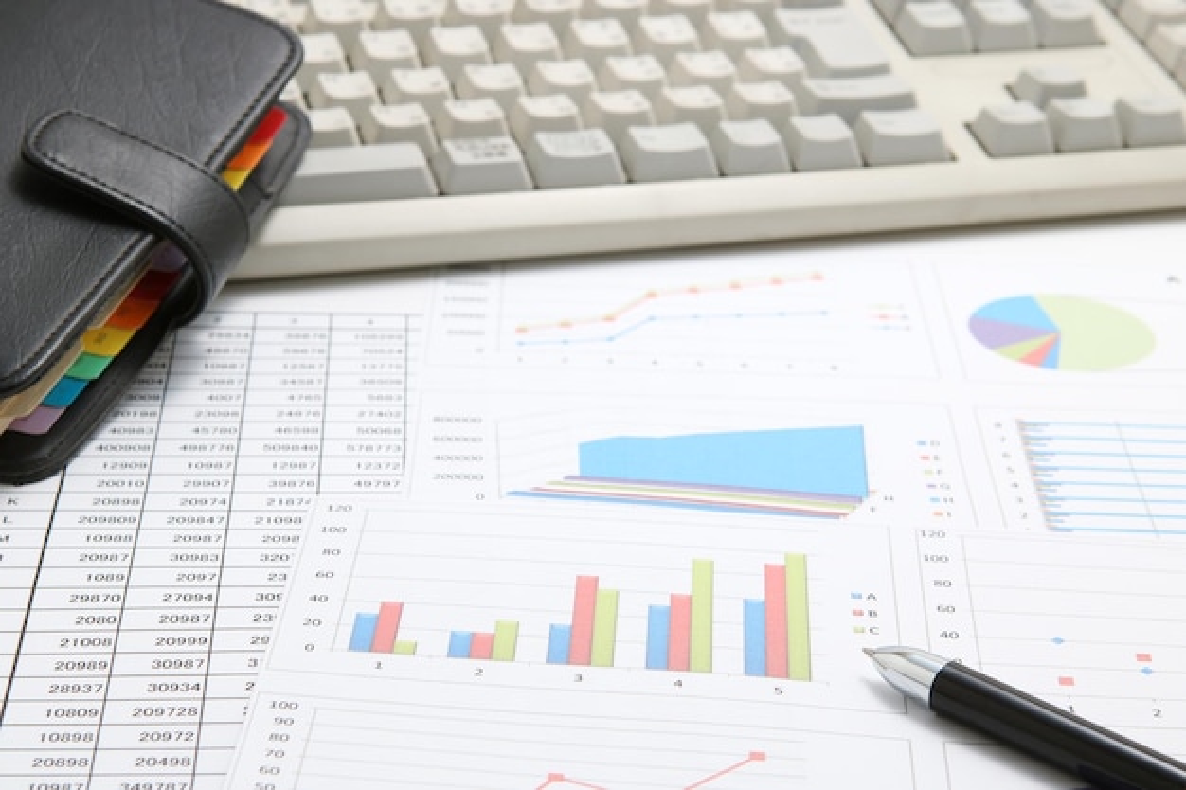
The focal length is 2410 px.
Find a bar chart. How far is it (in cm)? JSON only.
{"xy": [603, 592], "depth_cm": 47.7}
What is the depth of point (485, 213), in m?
0.548
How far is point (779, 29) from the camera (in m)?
0.590
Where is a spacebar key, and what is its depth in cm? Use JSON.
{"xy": [360, 175], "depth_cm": 54.8}
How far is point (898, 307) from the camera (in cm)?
54.6
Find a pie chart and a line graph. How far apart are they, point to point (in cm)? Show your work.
Pie chart: at (1061, 332), depth ≈ 53.9 cm
Line graph: at (701, 317), depth ≈ 54.4 cm
Gap across the image ≈ 8.0 cm
Depth gap = 54.4 − 53.9 = 0.5 cm
Straight-line distance = √(gap across the image² + depth gap²) = √(8.0² + 0.5²) = 8.0 cm
